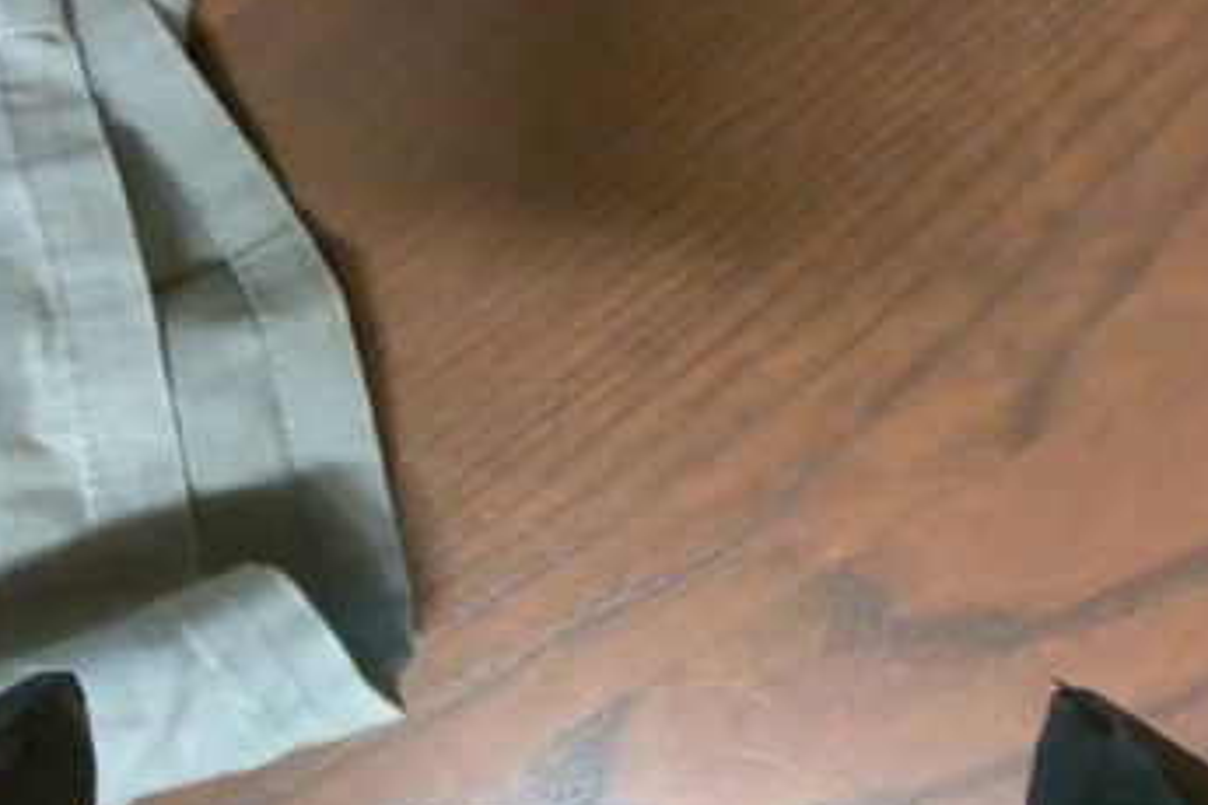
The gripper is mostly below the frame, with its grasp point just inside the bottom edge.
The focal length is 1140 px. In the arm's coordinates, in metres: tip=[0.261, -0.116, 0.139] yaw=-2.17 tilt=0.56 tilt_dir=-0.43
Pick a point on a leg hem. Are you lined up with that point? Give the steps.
Leg hem: at (96, 260)
Where the gripper would land: (642, 609)
Gap right in the image ≈ -0.127 m
Gap up in the image ≈ 0.078 m
Image right, in the arm's axes = (cos(yaw), sin(yaw)) = (cos(-2.17), sin(-2.17)) = (-0.564, -0.826)
Image up, in the arm's axes = (-sin(yaw), cos(yaw)) = (0.826, -0.564)
Move = gap right * image right + gap up * image up = -0.127 * (-0.564, -0.826) + 0.078 * (0.826, -0.564) = (0.136, 0.061) m
New position = tip + move = (0.261, -0.116) + (0.136, 0.061) = (0.397, -0.055) m
Length of the move = sqrt(0.136^2 + 0.061^2) = 0.149 m
Lined up (within 0.02 m)? 0.149 >= 0.02, so no
